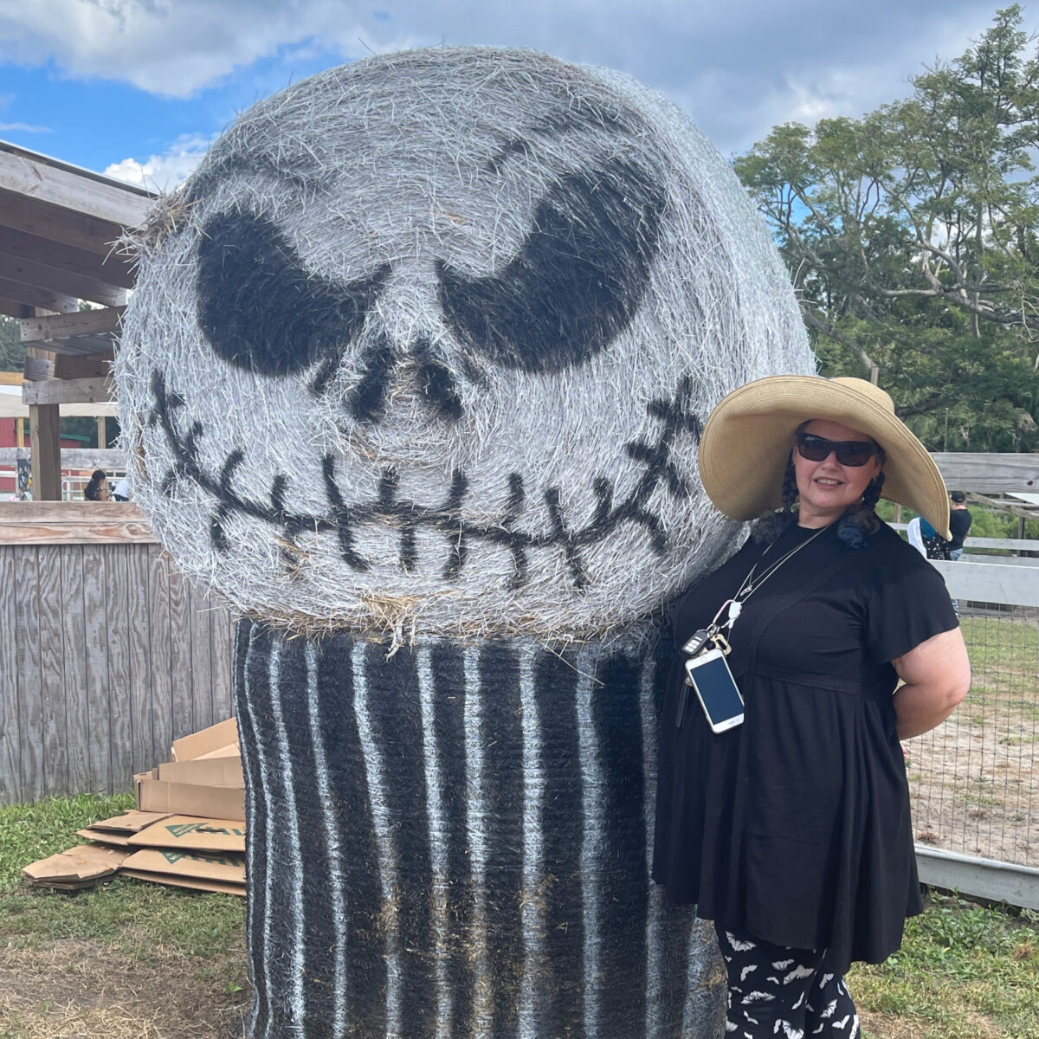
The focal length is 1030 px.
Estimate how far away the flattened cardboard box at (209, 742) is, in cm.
503.9
